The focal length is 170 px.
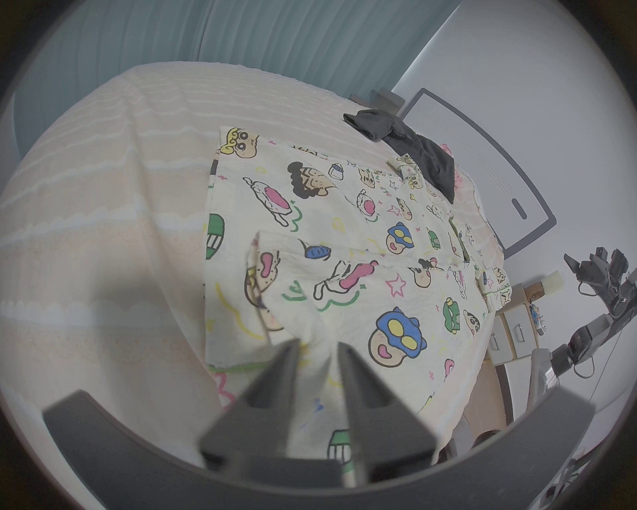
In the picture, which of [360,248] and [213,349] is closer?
[213,349]

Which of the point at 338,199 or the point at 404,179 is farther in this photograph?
the point at 404,179

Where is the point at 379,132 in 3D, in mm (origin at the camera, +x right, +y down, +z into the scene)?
(194, -387, 457)

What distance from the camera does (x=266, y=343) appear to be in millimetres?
84

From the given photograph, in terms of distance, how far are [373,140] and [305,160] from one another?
1.311 feet

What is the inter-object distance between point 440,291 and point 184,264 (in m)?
0.244

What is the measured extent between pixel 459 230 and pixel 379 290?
0.383m

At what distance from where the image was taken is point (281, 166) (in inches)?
6.88

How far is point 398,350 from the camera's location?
10.2 centimetres

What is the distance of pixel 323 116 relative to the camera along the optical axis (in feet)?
1.318

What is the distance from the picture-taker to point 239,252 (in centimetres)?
11.1

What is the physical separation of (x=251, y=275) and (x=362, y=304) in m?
0.079

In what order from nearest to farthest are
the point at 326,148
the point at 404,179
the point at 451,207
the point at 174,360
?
the point at 174,360 < the point at 326,148 < the point at 404,179 < the point at 451,207

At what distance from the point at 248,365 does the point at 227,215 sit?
0.103m

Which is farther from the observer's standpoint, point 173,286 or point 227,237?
point 227,237

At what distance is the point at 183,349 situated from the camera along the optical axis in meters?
0.071

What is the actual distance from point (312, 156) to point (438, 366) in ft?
0.906

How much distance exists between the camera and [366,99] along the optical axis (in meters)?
1.330

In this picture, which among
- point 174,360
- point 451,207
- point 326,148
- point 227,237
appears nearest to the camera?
point 174,360

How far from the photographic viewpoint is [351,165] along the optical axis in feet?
0.832

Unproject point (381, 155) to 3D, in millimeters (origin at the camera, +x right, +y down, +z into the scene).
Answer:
(173, -270, 410)

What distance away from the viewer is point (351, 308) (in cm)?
11.4

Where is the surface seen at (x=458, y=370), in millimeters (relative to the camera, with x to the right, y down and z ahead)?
(164, 134, 141)
